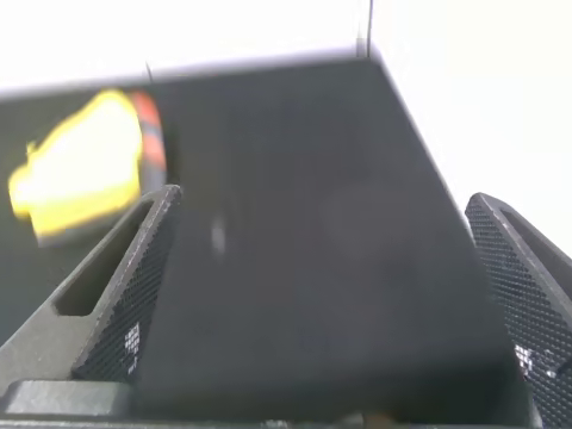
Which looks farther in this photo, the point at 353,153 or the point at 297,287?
the point at 353,153

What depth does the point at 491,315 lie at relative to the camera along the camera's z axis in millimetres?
376

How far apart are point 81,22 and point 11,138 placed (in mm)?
234

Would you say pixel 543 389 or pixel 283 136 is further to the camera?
pixel 283 136

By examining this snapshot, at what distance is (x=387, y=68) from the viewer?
0.681 m

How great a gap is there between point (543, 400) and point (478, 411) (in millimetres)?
348

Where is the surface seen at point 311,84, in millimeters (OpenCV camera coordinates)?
(46, -233, 693)

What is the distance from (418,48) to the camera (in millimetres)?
559

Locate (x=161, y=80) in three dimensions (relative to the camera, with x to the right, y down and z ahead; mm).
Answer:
(-239, -257, 747)

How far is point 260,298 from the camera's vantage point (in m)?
0.410

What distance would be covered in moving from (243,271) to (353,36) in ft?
1.741

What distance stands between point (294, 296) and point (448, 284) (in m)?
0.162

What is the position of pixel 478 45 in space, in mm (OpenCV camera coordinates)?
(215, -188, 427)

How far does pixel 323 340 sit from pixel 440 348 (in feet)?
0.360

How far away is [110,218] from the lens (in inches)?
18.52

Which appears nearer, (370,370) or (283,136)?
(370,370)

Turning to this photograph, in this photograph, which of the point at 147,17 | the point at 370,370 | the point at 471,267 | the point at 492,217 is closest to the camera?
the point at 492,217

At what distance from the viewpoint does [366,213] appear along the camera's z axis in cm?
47.7

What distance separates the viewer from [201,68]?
0.750 m

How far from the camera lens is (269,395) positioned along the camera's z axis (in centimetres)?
34.5

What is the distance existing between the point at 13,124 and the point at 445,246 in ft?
2.381

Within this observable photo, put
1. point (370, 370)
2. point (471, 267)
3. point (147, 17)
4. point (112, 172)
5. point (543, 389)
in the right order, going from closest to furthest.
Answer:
point (543, 389)
point (370, 370)
point (471, 267)
point (112, 172)
point (147, 17)

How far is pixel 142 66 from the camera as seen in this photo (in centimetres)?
73.4
